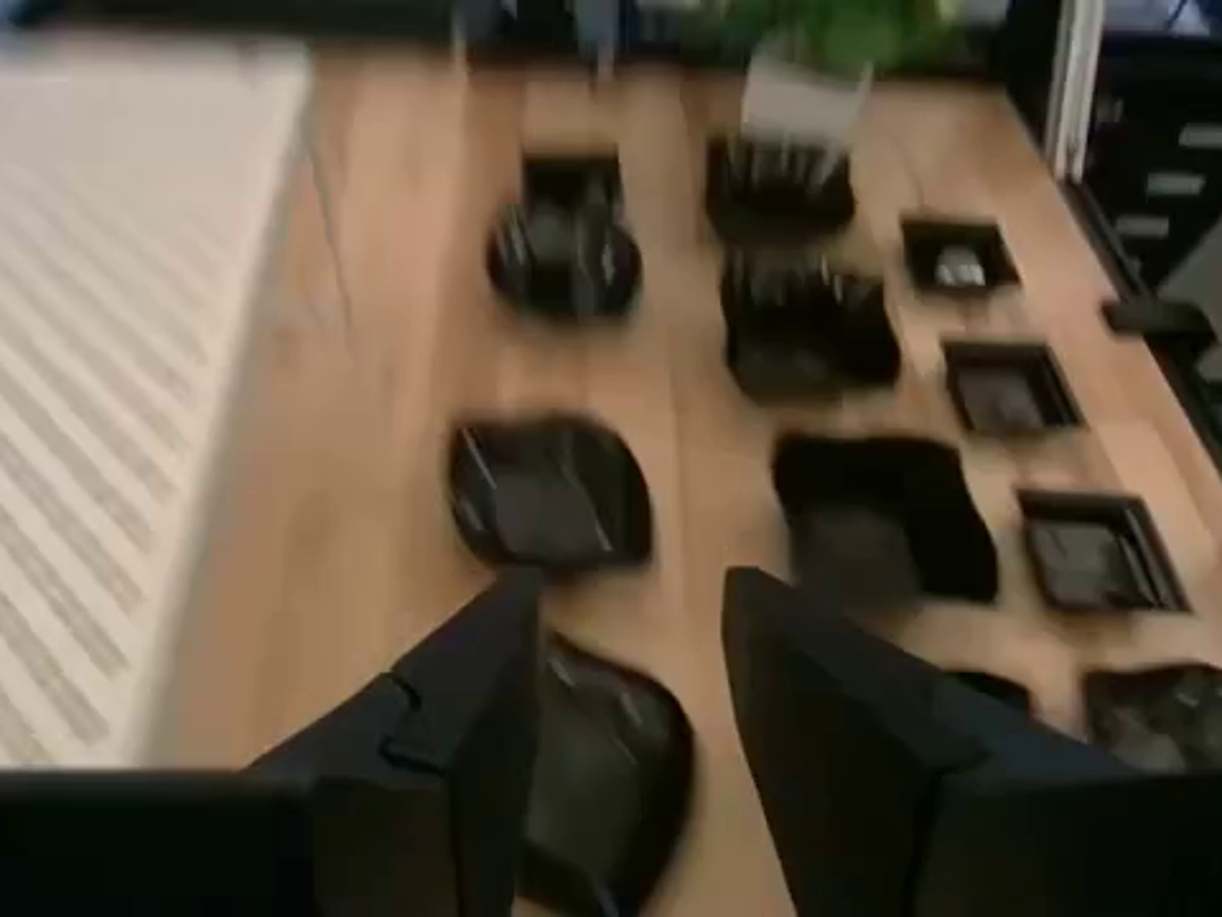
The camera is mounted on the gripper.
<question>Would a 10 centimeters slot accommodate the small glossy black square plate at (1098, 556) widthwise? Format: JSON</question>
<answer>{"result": true}</answer>
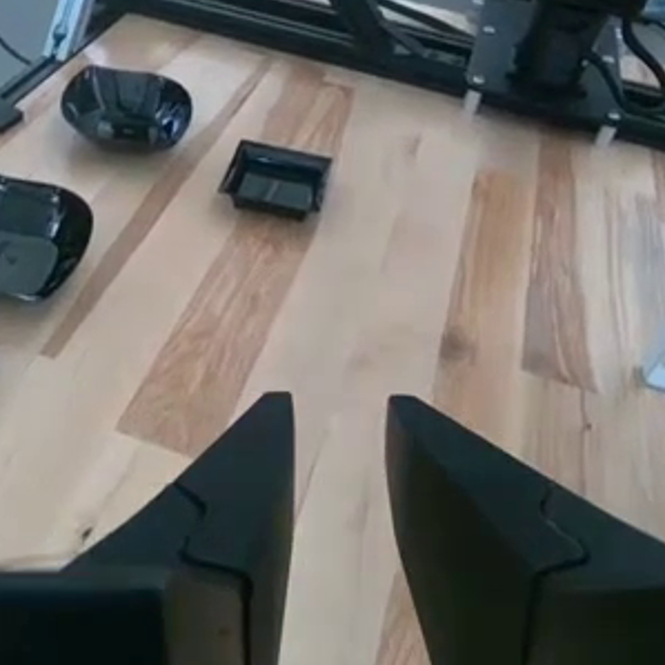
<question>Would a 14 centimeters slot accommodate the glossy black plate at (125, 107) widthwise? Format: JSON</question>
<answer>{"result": true}</answer>
